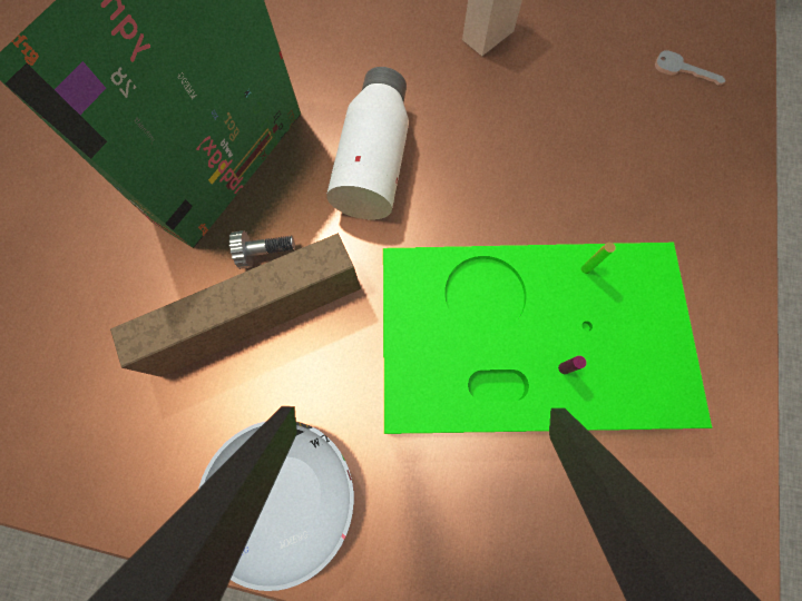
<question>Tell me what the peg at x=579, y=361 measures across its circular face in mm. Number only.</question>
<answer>7</answer>
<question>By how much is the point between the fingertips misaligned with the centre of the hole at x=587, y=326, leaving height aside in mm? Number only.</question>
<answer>115</answer>
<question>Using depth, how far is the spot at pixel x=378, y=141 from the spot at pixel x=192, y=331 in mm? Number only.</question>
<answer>155</answer>
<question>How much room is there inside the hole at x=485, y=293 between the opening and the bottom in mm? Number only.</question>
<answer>5</answer>
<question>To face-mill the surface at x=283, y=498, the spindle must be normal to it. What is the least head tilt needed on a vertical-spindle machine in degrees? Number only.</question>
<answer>0</answer>
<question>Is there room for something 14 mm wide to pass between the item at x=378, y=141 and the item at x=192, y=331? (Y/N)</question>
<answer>Y</answer>
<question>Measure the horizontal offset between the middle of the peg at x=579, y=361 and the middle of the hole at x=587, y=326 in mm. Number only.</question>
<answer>29</answer>
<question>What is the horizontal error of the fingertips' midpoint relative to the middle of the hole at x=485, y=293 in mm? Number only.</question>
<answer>87</answer>
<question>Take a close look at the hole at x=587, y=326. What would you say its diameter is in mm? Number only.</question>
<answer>6</answer>
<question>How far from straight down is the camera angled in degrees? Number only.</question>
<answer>17</answer>
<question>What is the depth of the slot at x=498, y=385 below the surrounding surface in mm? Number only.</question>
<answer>10</answer>
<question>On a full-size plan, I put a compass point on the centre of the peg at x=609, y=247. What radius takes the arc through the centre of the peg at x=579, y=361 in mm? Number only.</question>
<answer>62</answer>
